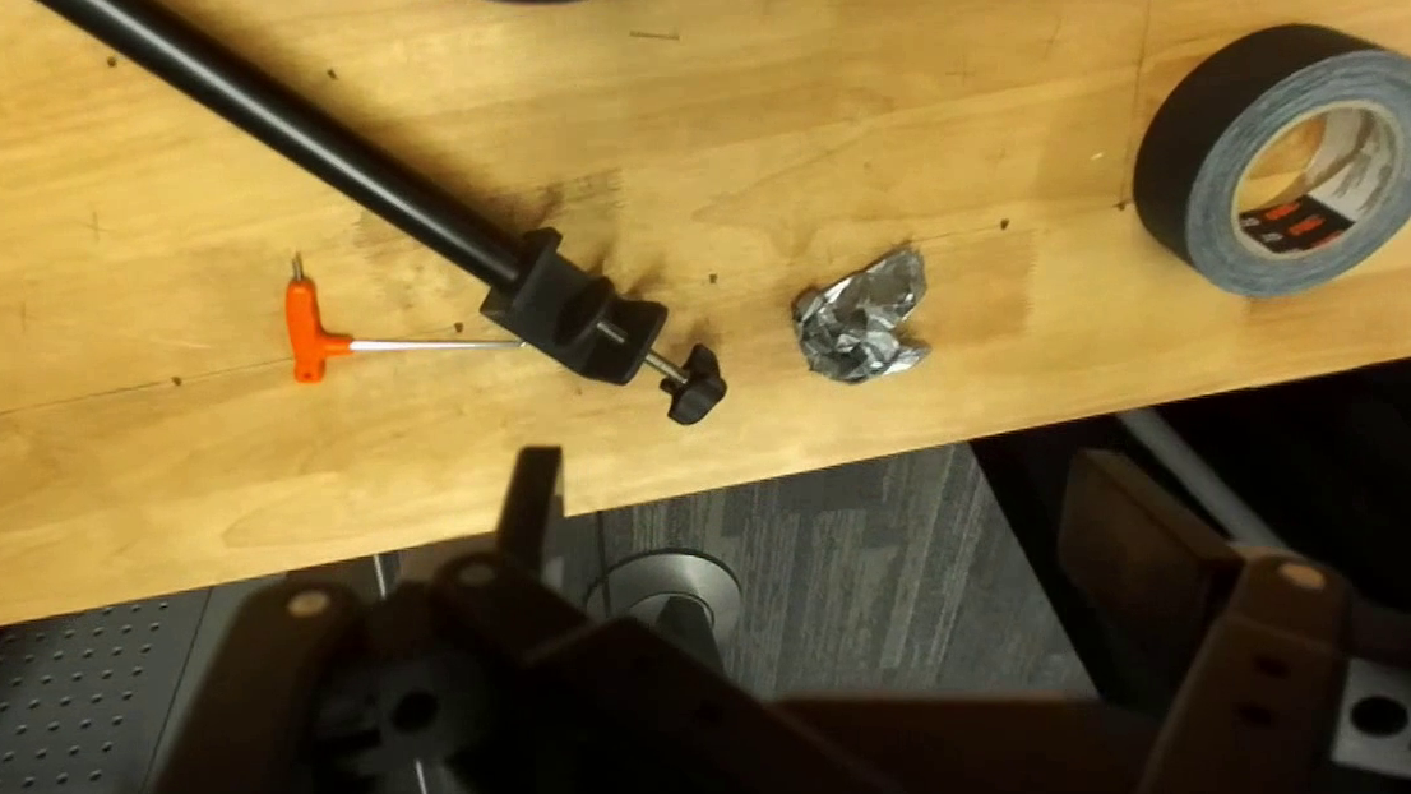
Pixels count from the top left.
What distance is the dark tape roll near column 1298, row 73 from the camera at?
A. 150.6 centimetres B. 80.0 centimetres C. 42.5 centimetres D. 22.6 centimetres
C
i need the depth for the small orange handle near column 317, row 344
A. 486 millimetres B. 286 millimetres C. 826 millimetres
A
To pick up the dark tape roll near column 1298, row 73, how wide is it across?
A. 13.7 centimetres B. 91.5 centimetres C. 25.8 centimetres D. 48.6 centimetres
A
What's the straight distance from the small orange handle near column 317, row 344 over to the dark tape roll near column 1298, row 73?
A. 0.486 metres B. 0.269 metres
A
